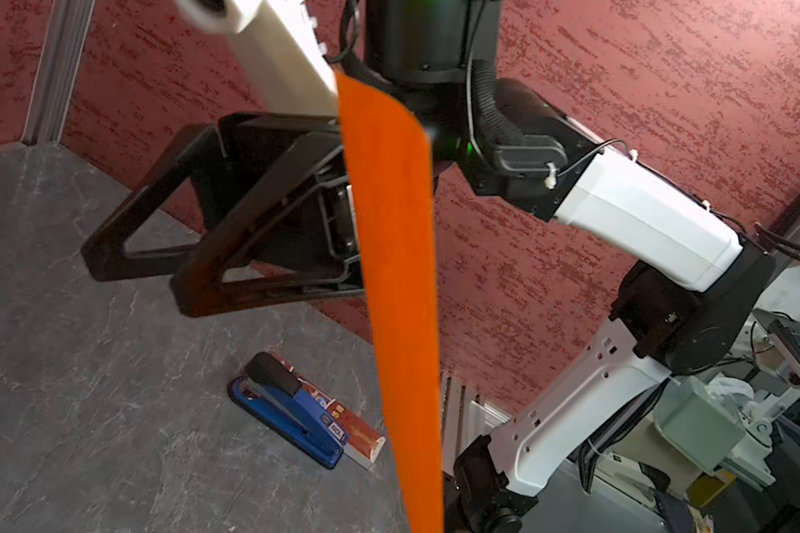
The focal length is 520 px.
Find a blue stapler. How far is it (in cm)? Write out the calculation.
Location: (271, 393)
Opposite edges: (244, 371), (343, 447)
Size in the image = √((343 − 244)² + (447 − 371)²) = 125 px
Real size ≈ 14.4 cm
Depth = focal length × real size / size in the image = 520 × 14.4 / 125 = 59.9 cm
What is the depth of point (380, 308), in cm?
7.6
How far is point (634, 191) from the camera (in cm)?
36.0
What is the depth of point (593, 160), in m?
0.34
